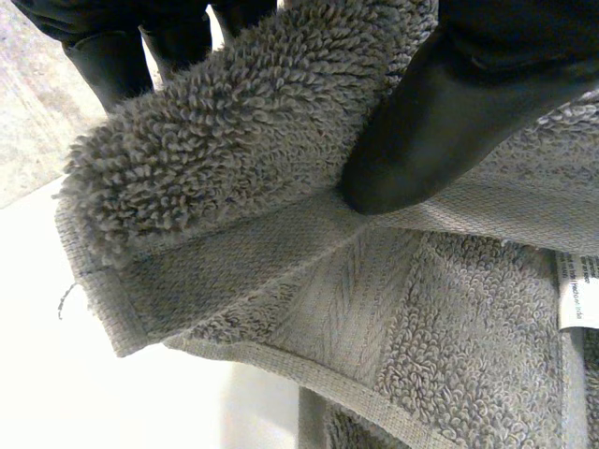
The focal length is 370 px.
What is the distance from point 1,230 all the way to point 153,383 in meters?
0.382

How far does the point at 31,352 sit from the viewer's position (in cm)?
33.8

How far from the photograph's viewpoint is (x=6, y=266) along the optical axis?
441mm

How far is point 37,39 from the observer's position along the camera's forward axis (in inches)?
21.66

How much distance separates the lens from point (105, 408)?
0.970 ft

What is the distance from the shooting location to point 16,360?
1.092ft

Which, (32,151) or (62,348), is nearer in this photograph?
(62,348)

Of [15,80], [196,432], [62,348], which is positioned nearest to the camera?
[196,432]

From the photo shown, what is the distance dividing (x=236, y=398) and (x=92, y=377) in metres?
0.129

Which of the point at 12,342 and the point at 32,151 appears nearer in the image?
the point at 12,342

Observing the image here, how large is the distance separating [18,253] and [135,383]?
280mm

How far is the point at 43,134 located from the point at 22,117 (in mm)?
35

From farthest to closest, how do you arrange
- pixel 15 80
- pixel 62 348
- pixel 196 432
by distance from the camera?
pixel 15 80 > pixel 62 348 > pixel 196 432

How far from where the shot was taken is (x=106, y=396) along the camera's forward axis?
303 millimetres

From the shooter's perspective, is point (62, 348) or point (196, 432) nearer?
point (196, 432)

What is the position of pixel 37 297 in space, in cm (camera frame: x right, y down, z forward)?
(-28.1, 7.5, 39.0)

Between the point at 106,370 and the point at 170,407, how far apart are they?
7.2 cm

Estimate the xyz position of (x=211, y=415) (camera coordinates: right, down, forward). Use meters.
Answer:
(-0.071, 0.149, 0.289)

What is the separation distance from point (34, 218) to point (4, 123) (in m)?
0.162

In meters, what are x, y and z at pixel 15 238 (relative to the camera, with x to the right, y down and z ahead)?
(-0.383, 0.014, 0.489)

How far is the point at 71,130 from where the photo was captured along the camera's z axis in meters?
0.611

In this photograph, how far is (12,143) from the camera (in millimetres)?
562

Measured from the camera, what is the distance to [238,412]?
0.289m
